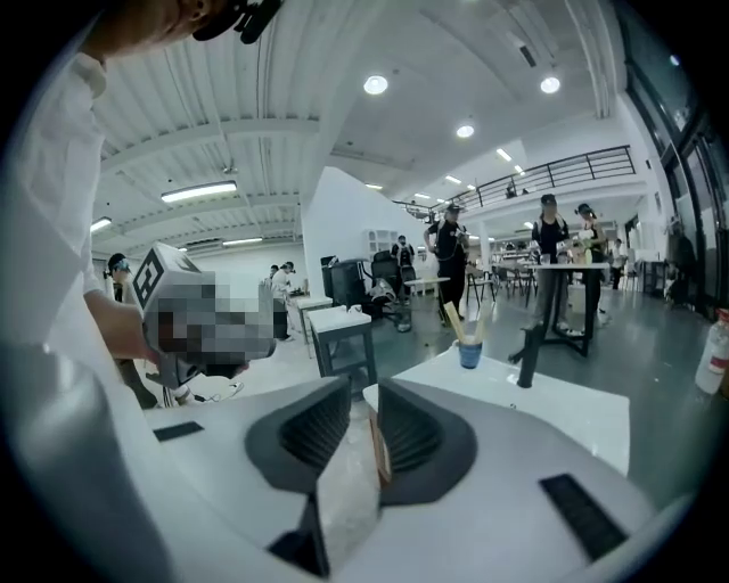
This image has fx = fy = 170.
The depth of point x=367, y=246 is 400.7 cm.
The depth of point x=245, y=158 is 167.6 cm.
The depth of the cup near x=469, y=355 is 46.3 cm.
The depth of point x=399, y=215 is 472.8 cm.
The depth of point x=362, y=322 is 122.4 cm.
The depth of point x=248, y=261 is 437.9 cm.
